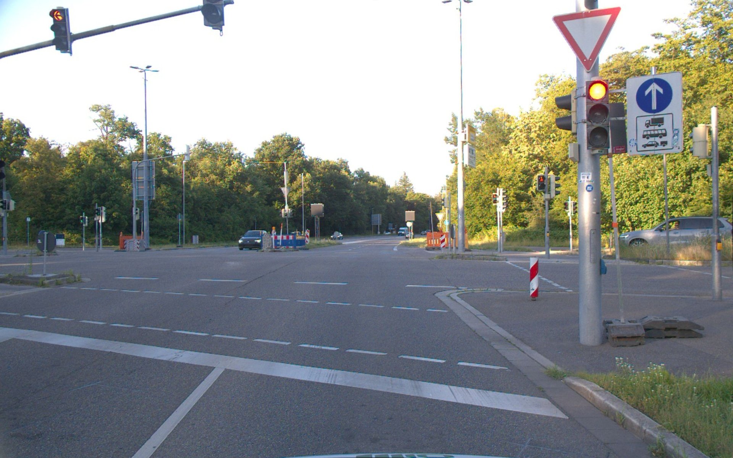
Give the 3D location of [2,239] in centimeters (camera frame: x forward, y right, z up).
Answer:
(6215, -3728, -142)

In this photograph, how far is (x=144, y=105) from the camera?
5118 centimetres

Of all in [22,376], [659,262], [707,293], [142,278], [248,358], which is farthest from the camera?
[659,262]

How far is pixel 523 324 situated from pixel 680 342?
2.26 meters

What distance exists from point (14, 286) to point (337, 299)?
950 centimetres

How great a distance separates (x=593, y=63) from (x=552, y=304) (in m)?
4.94

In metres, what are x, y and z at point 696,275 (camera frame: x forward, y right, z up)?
(16.09, 8.46, -1.25)

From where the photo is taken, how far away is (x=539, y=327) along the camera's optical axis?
8.95 m

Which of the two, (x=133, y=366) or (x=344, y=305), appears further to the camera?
(x=344, y=305)

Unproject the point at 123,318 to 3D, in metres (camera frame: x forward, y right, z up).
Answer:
(10.19, -4.12, -1.46)

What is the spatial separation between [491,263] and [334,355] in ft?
49.4

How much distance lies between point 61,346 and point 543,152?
62528 mm

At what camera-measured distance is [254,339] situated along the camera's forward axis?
27.0 feet

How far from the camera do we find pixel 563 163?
199ft

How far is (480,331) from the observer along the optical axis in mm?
8868

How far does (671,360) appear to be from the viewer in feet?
22.3

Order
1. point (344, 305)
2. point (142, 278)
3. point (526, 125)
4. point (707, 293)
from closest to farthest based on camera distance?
point (344, 305) < point (707, 293) < point (142, 278) < point (526, 125)

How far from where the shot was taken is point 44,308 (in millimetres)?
11590

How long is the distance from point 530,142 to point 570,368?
63421mm

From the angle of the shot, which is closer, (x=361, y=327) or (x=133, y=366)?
(x=133, y=366)

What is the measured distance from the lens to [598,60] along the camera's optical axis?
25.4 feet

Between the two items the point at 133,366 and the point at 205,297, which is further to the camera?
the point at 205,297

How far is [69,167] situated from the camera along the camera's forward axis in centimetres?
7542
